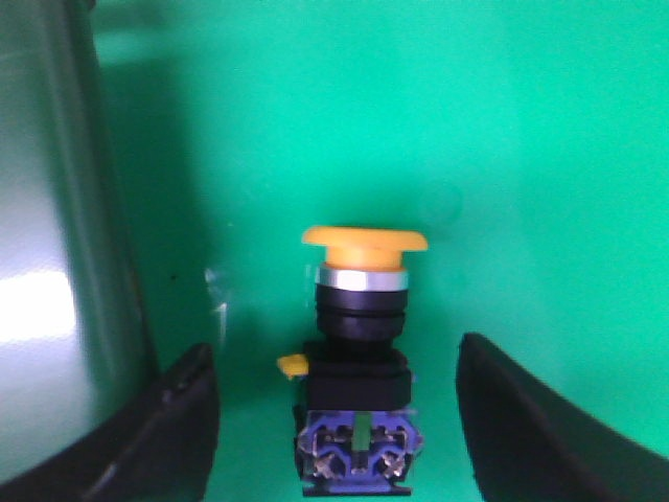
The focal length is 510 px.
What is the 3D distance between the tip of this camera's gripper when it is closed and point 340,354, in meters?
0.012

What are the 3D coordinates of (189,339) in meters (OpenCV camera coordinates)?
(-0.040, 0.027, 0.139)

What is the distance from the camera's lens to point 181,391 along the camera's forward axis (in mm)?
93

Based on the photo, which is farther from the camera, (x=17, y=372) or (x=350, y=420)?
(x=350, y=420)

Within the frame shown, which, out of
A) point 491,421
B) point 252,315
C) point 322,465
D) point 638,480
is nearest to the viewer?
point 638,480

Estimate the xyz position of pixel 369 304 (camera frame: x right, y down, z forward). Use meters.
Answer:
(0.008, 0.016, 0.125)

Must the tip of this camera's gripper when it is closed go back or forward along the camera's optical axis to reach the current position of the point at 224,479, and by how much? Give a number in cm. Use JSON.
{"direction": "forward", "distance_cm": 2.0}

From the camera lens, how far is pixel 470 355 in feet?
0.349

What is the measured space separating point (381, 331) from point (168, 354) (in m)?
0.057

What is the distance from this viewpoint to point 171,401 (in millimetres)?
89

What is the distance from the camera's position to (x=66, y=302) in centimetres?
10.3

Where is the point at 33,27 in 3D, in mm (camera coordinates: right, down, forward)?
(-62, -43, 105)

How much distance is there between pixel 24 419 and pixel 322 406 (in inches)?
2.40

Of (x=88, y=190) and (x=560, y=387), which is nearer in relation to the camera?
(x=88, y=190)

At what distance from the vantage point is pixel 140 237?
0.139 m

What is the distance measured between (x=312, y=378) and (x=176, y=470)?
39mm

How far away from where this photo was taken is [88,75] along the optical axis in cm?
11.0

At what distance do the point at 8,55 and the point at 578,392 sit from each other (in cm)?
17.5

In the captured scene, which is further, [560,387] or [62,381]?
[560,387]

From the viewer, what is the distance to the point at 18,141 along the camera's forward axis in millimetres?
104

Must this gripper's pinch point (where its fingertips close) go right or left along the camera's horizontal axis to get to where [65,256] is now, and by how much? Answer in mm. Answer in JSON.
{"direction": "left", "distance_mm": 56}

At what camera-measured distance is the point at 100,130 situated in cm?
11.1

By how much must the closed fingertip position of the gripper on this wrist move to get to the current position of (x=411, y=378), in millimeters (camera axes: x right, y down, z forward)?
(17, 2, 8)

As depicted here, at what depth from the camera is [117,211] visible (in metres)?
0.111

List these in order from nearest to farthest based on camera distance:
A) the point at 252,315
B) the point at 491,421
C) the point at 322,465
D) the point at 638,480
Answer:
the point at 638,480 → the point at 491,421 → the point at 322,465 → the point at 252,315

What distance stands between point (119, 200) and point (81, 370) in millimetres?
36
